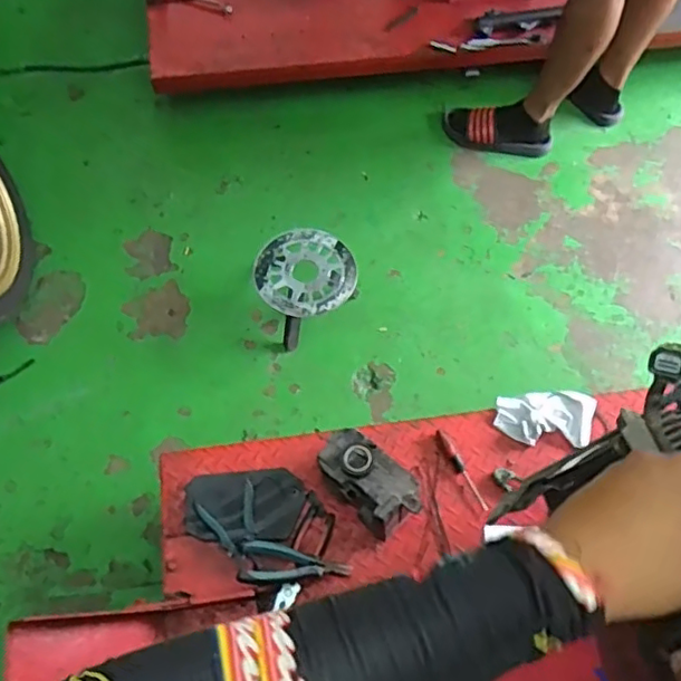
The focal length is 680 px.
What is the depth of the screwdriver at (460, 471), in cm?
121.6
